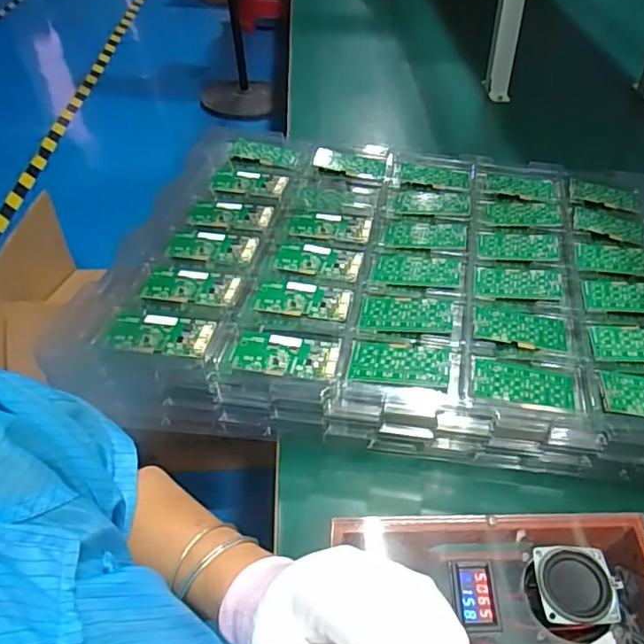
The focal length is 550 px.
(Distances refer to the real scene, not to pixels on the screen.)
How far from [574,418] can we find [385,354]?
0.600 ft

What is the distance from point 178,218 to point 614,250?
518 mm

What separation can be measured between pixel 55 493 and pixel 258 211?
0.479m

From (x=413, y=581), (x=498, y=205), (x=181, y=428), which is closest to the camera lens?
(x=413, y=581)

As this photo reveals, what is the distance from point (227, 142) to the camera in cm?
81.3

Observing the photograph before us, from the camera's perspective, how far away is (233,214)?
0.695 m

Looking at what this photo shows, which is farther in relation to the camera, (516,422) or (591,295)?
(591,295)

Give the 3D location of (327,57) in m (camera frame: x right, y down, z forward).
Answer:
(0.022, -0.612, 1.346)

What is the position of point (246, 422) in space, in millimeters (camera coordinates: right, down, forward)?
(-68, 96, 533)

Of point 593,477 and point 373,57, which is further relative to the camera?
point 373,57

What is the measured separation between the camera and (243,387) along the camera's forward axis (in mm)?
510

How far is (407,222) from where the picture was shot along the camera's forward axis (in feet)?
2.227

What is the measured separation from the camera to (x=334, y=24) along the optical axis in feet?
4.708

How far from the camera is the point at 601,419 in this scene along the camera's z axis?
1.490 ft

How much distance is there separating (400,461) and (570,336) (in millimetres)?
227

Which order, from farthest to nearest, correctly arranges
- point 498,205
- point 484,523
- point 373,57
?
1. point 373,57
2. point 498,205
3. point 484,523

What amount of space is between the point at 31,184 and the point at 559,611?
7.914ft

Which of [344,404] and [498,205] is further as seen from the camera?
[498,205]

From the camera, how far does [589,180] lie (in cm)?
72.3

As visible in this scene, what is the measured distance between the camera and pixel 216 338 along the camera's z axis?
0.567 metres

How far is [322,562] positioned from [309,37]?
1.333 m

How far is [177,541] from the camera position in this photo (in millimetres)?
376

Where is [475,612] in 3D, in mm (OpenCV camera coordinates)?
(100, 190, 339)
